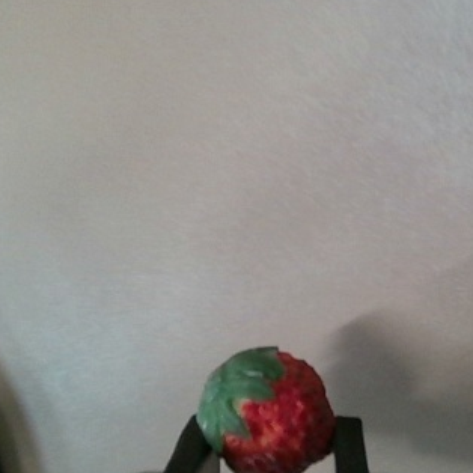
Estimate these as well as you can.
I'd like to know the width of the small red strawberry located at (270, 413). Tell me briefly. Probably around 32 mm.
